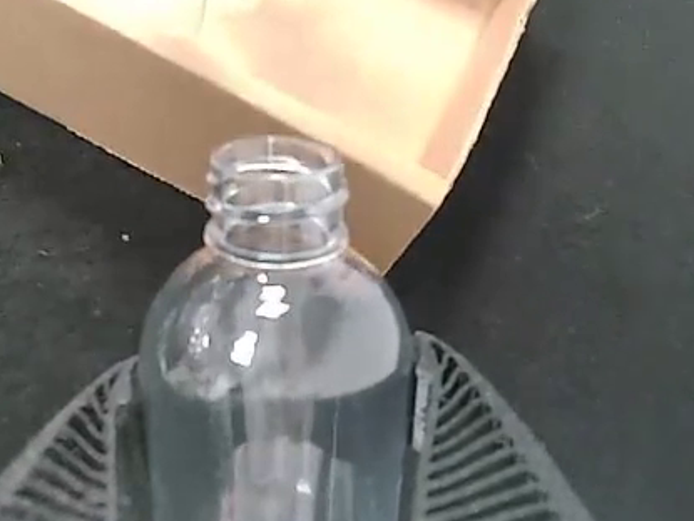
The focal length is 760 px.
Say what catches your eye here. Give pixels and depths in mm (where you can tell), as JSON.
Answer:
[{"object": "cardboard box", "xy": [275, 121], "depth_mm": 178}, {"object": "open clear bottle", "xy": [271, 446]}]

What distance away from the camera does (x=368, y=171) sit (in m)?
0.180

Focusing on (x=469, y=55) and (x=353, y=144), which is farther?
(x=469, y=55)

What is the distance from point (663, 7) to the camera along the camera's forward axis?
323mm

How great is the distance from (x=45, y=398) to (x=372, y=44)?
16.0 cm

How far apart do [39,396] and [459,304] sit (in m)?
0.120

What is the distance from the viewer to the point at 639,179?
274 mm

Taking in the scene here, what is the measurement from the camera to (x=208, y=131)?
0.191 m

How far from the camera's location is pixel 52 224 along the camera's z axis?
0.201 m

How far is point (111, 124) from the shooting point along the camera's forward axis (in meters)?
0.205

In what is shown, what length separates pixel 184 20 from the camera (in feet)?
0.800

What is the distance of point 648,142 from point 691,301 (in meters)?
0.063

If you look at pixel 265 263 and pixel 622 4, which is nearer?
pixel 265 263

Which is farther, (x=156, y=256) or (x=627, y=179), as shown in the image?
(x=627, y=179)

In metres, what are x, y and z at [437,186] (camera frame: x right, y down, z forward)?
(0.021, -0.018, 0.181)

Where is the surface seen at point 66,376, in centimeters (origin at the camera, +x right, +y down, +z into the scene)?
(-6.9, 2.9, 18.4)

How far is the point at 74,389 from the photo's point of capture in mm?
183

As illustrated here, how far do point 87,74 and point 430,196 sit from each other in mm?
93
